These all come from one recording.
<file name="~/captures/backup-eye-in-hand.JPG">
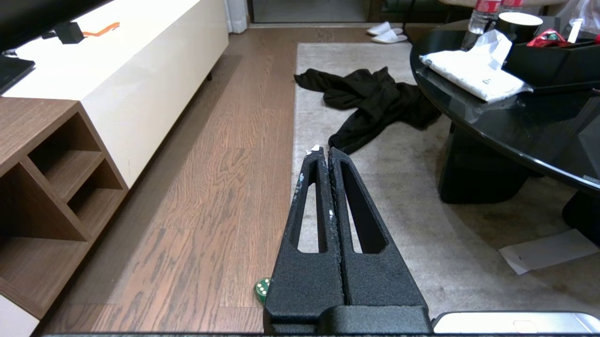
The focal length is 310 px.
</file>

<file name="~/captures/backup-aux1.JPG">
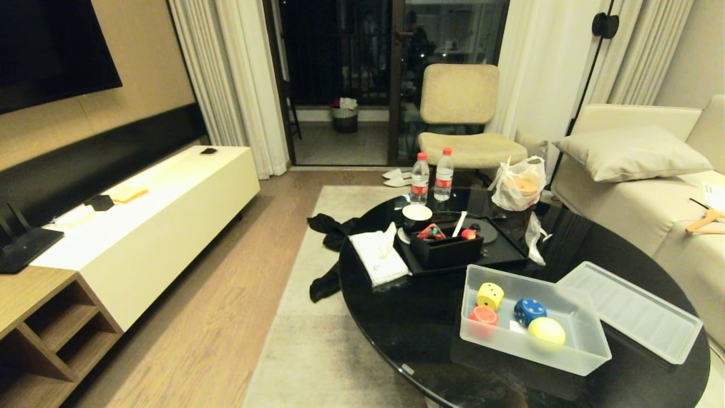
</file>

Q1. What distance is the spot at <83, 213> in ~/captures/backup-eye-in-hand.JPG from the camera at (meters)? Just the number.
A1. 0.787

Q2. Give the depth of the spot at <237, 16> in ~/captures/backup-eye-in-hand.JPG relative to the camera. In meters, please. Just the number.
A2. 2.115

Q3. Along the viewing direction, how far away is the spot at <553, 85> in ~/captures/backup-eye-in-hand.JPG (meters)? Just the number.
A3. 0.629

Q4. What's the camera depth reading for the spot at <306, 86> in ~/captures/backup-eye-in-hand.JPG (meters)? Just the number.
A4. 1.561

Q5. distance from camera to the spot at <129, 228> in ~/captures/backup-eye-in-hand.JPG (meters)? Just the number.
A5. 0.924

